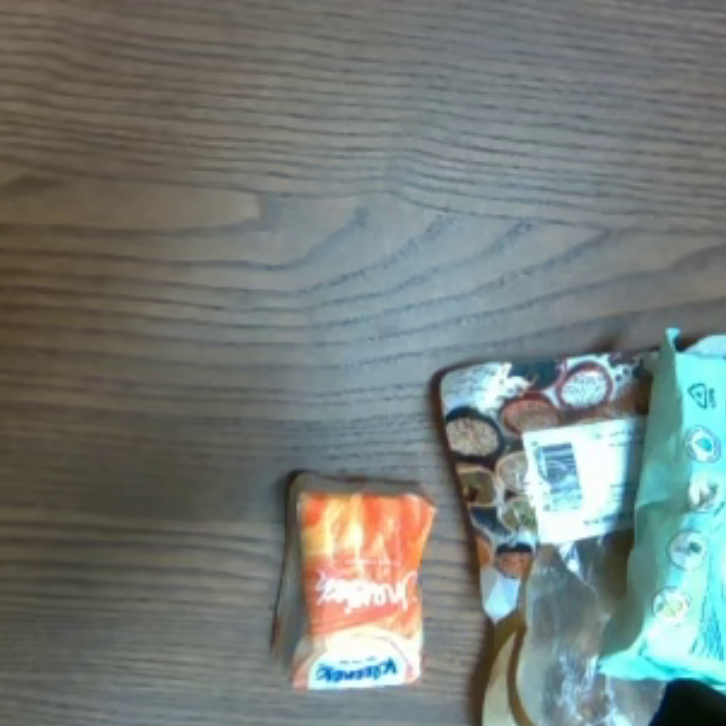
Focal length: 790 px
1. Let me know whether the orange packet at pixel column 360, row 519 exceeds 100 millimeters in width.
No.
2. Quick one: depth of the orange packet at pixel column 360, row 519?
Depth: 27.4 centimeters.
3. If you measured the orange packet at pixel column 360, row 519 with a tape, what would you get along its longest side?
I make the orange packet at pixel column 360, row 519 about 7.5 centimeters.
